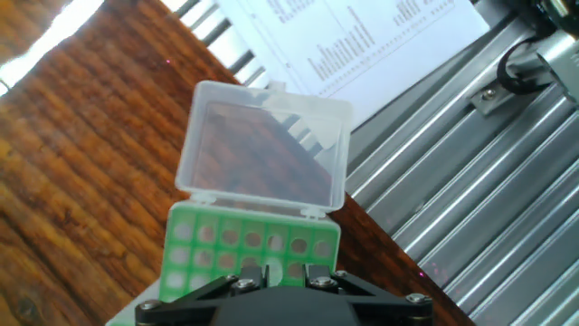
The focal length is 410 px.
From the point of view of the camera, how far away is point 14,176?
422 millimetres

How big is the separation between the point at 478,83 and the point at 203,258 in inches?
13.02

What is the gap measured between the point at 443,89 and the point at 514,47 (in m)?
0.074

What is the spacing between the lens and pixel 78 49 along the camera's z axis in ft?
1.386

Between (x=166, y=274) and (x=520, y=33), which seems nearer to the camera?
(x=166, y=274)

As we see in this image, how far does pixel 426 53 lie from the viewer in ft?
1.408

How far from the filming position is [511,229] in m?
0.436

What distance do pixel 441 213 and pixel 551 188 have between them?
0.121m

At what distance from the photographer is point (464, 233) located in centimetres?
43.5

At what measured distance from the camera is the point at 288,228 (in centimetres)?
29.6

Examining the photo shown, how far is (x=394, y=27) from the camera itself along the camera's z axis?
0.429m

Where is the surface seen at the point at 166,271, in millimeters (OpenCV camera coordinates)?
(-89, 80, 292)

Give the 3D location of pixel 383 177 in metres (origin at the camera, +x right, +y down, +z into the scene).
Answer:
(0.096, 0.020, 0.432)

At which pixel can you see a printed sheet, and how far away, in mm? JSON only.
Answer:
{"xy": [363, 36], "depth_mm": 428}

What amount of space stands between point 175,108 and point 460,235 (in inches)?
12.97

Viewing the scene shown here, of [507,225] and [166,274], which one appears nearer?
[166,274]

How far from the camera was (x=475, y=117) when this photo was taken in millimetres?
433
